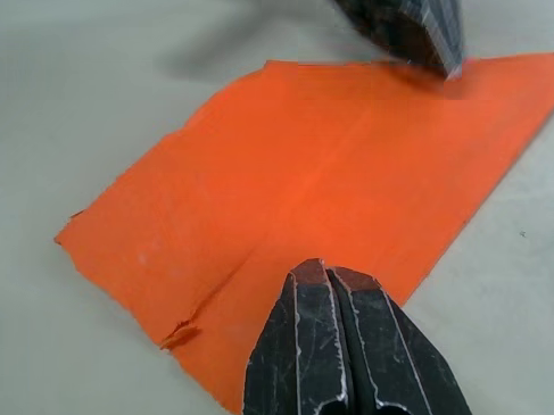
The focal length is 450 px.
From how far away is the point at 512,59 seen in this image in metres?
0.129

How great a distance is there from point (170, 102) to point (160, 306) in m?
0.060

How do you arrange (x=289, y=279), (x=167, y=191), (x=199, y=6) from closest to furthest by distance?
(x=289, y=279), (x=167, y=191), (x=199, y=6)

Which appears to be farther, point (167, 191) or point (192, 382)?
point (167, 191)

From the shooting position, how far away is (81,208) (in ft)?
0.378

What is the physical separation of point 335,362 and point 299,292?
17 millimetres

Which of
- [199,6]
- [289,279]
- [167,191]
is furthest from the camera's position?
[199,6]

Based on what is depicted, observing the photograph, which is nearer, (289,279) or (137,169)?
(289,279)

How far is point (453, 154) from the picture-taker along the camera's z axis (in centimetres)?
11.4

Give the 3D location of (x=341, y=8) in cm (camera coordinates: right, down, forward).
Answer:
(2.0, -6.0, 13.6)

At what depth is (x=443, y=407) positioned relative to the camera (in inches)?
2.22

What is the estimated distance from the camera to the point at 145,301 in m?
0.104

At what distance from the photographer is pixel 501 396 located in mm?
84

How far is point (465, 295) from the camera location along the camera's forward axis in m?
0.096

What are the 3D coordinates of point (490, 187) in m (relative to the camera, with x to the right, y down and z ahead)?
(0.054, -0.005, 0.109)

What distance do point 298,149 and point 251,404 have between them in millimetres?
78

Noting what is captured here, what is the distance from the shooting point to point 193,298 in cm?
10.5

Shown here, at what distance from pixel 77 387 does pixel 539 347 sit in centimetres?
9.6

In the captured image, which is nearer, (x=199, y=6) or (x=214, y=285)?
(x=214, y=285)

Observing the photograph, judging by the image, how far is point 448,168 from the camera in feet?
0.367

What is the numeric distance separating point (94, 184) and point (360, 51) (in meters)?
0.087

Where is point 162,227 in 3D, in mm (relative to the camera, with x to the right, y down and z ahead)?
(-29, 5, 115)

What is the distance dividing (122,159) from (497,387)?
0.105 m
